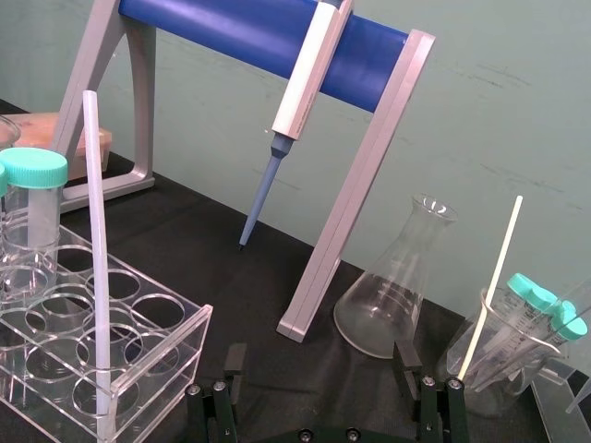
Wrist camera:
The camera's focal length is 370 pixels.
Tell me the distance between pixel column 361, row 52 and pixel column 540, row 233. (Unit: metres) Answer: 0.527m
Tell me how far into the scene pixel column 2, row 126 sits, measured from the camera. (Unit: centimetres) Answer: 27.3cm
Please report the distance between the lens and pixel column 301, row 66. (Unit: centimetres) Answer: 27.8cm
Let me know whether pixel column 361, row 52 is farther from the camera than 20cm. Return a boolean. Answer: true
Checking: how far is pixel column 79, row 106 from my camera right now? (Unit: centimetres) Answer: 34.4cm
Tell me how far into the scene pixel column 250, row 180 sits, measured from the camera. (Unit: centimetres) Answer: 80.0cm
